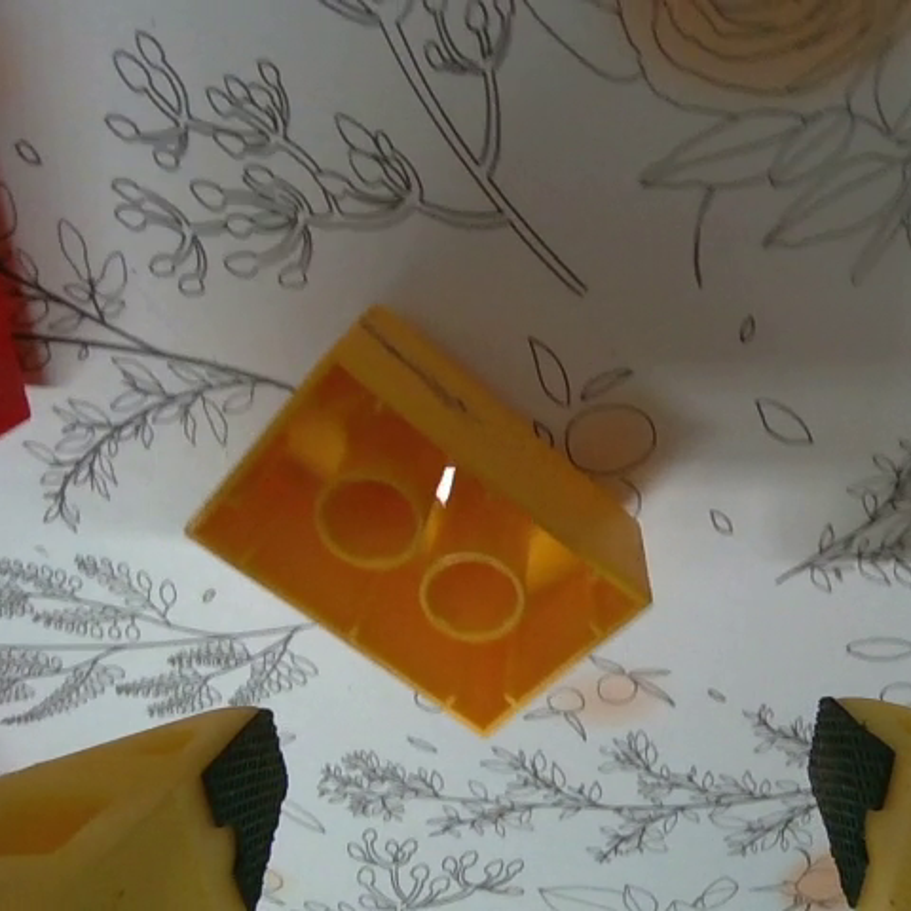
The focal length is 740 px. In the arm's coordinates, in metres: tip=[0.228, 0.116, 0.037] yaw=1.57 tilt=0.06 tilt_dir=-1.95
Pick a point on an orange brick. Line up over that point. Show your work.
Orange brick: pixel (422, 598)
Going straight down, the gripper lands at: (547, 714)
Error right in the image ≈ -0.016 m
Error up in the image ≈ 0.018 m
Image right, in the arm's axes = (cos(yaw), sin(yaw)) = (cos(1.57), sin(1.57)) = (0.001, 1.000)
Image up, in the arm's axes = (-sin(yaw), cos(yaw)) = (-1.000, 0.001)
Move = error right × image right + error up × image up = -0.016 × (0.001, 1.000) + 0.018 × (-1.000, 0.001) = (-0.018, -0.016) m
Target = tip + move = (0.228, 0.116) + (-0.018, -0.016) = (0.210, 0.100) m
Length of the move = √((-0.018)² + (-0.016)²) = 0.024 m
Already lined up (within 0.02 m)? 0.024 ≥ 0.02, so no
